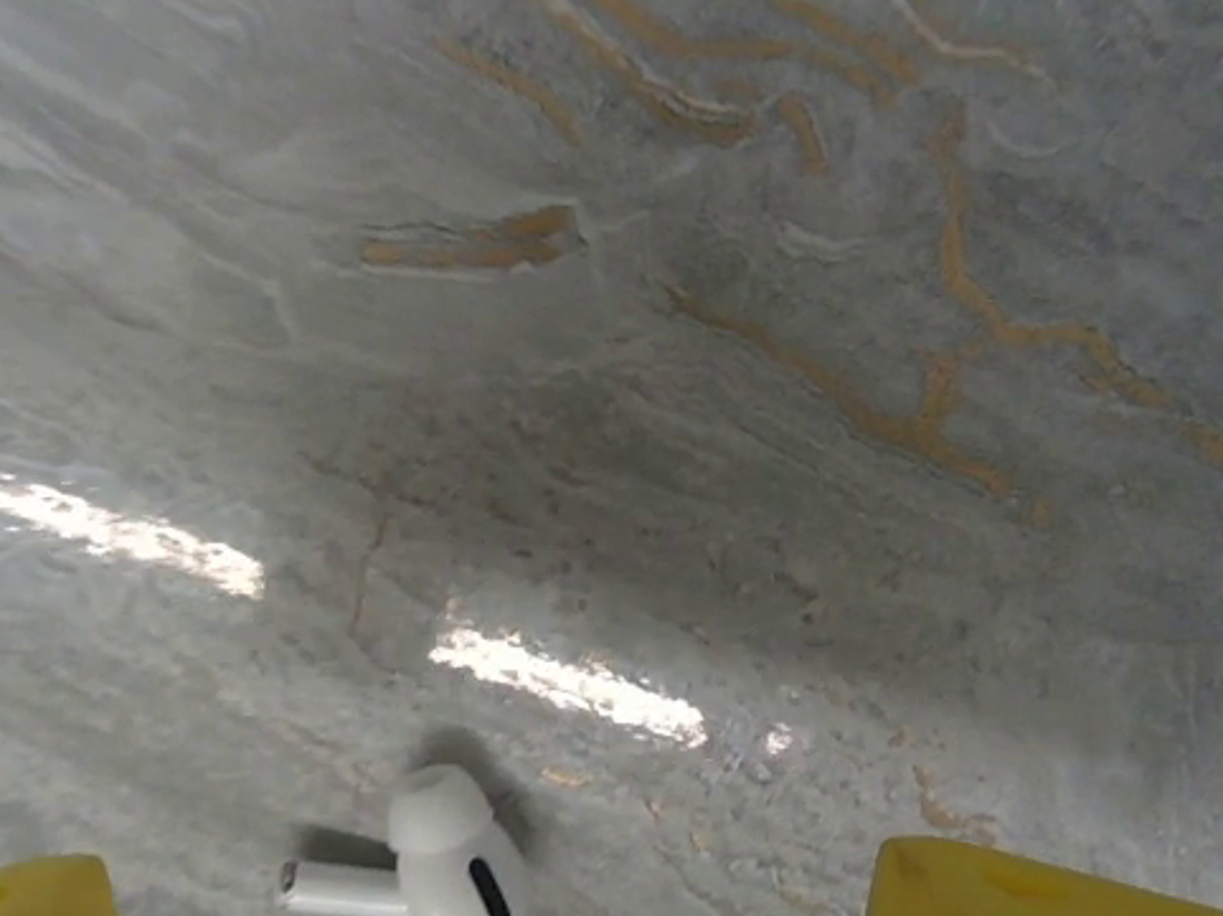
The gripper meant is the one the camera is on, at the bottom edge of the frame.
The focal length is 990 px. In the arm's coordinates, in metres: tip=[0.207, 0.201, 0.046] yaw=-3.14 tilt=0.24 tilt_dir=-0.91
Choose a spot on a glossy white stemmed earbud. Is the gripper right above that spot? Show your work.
Glossy white stemmed earbud: pixel (427, 871)
Going straight down, the gripper lands at: (529, 732)
Offset right in the picture ≈ -0.011 m
Offset up in the picture ≈ -0.013 m
Picture right, in the arm's axes = (cos(yaw), sin(yaw)) = (cos(-3.14), sin(-3.14)) = (-1.000, -0.002)
Picture up, in the arm's axes = (-sin(yaw), cos(yaw)) = (0.002, -1.000)
Move = offset right * picture right + offset up * picture up = -0.011 * (-1.000, -0.002) + (-0.013) * (0.002, -1.000) = (0.011, 0.013) m
Target = tip + move = (0.207, 0.201) + (0.011, 0.013) = (0.218, 0.214) m
Distance to move = sqrt(0.011^2 + 0.013^2) = 0.017 m
Lined up (within 0.02 m)? 0.017 < 0.02, so yes
